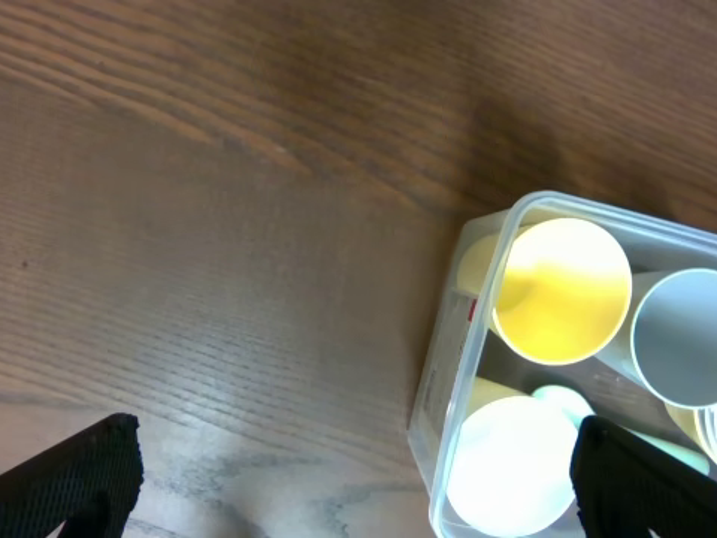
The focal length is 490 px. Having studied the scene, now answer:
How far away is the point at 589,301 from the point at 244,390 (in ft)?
0.717

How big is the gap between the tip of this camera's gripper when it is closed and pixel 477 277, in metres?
0.178

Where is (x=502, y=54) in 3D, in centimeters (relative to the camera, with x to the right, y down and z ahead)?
(9.7, -14.5, 32.7)

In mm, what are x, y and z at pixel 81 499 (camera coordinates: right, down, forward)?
(-46, 39, 79)

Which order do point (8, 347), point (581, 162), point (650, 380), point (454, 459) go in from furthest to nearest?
1. point (581, 162)
2. point (8, 347)
3. point (650, 380)
4. point (454, 459)

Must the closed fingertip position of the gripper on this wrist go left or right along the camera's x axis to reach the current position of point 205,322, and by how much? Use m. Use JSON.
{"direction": "left", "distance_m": 0.097}

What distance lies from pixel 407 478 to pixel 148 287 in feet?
0.713

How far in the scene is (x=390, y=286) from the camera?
32.8cm

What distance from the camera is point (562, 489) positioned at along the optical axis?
10.03 inches

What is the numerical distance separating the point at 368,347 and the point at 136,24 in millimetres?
251

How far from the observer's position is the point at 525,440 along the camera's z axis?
25.2 centimetres

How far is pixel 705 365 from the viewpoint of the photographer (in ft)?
0.915

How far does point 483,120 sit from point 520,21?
0.071 metres

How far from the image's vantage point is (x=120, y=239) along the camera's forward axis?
0.988ft

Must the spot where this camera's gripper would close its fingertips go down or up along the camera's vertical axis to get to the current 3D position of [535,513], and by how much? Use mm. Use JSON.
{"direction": "down", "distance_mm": 94}

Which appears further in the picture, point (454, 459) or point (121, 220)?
point (121, 220)

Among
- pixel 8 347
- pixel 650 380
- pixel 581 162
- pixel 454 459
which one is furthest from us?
pixel 581 162

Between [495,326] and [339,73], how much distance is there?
0.613 feet

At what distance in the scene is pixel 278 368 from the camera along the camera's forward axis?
1.052ft

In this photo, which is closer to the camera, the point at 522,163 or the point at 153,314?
the point at 153,314

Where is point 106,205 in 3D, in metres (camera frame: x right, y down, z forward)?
(-0.157, -0.040, 0.299)

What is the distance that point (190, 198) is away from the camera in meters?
0.305

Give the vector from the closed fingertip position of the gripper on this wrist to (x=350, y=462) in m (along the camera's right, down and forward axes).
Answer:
(-0.003, 0.099, 0.237)

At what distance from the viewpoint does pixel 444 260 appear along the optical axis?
13.05 inches

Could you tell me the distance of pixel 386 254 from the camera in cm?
32.6

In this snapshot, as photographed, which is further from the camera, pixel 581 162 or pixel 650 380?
pixel 581 162

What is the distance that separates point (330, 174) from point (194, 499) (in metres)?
0.234
